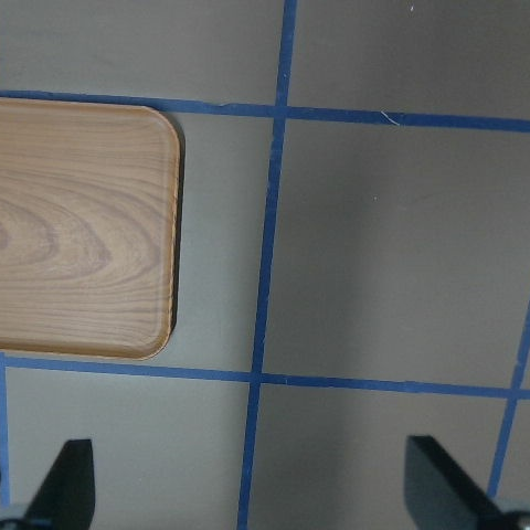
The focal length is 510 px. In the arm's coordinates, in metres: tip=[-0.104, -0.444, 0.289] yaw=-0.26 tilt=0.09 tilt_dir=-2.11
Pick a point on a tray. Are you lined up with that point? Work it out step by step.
Tray: at (12, 221)
Spot straight below the gripper: (230, 264)
Offset right in the image ≈ -0.192 m
Offset up in the image ≈ 0.042 m
Image right, in the arm's axes = (cos(yaw), sin(yaw)) = (cos(-0.26), sin(-0.26)) = (0.966, -0.257)
Image up, in the arm's axes = (-sin(yaw), cos(yaw)) = (0.257, 0.966)
Move = offset right × image right + offset up × image up = -0.192 × (0.966, -0.257) + 0.042 × (0.257, 0.966) = (-0.175, 0.090) m
Target = tip + move = (-0.104, -0.444) + (-0.175, 0.090) = (-0.279, -0.354) m
Length of the move = √((-0.175)² + 0.090²) = 0.197 m
Lined up (within 0.02 m)? 0.197 ≥ 0.02, so no
